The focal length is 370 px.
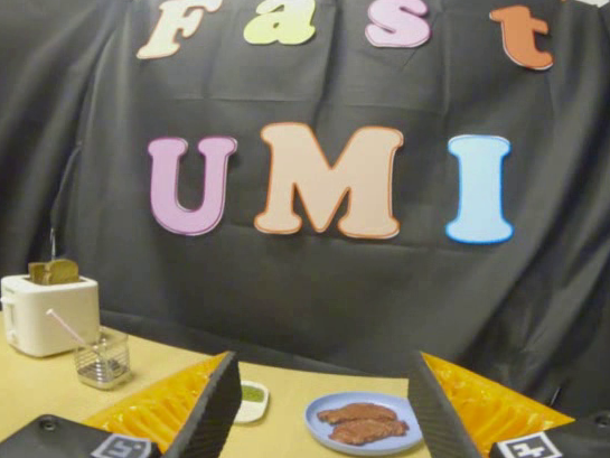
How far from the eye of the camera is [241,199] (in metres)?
0.973

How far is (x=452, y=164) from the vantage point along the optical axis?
32.96 inches

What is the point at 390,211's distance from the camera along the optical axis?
34.23 inches

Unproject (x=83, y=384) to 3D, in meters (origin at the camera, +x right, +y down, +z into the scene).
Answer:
(-0.414, 0.329, 0.527)

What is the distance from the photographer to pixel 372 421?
1.678ft

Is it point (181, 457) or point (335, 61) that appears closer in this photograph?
point (181, 457)

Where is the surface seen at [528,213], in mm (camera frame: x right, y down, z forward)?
(532, -39, 761)

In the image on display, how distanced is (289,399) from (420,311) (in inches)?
15.91

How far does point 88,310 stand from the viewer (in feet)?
2.382

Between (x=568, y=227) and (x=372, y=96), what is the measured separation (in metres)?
0.636

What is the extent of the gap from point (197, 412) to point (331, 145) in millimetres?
882

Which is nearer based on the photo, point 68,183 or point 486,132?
point 486,132

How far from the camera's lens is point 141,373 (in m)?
0.656

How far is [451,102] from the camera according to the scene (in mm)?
838

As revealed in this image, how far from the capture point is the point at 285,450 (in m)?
0.441

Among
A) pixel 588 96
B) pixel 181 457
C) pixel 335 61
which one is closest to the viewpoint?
pixel 181 457

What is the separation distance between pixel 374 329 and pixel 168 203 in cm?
70.8

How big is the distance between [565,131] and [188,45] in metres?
1.208

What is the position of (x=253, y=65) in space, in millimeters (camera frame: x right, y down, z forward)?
(-165, -559, 997)

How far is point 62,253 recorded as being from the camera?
1163mm

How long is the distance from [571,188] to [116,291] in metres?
1.357

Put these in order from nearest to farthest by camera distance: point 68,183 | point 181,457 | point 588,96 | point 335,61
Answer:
point 181,457
point 588,96
point 335,61
point 68,183
